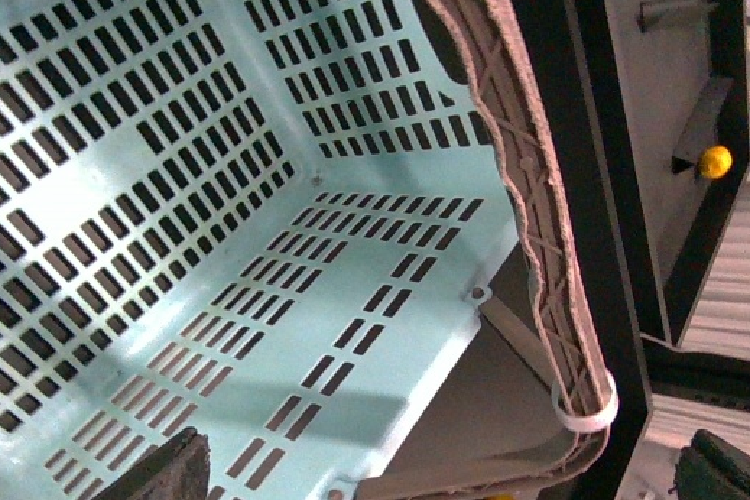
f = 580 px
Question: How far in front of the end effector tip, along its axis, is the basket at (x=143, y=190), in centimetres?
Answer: Close to 28.7 cm.

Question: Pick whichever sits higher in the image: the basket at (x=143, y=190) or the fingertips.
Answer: The basket at (x=143, y=190) is higher in the image.

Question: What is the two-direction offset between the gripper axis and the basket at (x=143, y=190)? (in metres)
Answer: Move 0.168 m left and 0.044 m down.

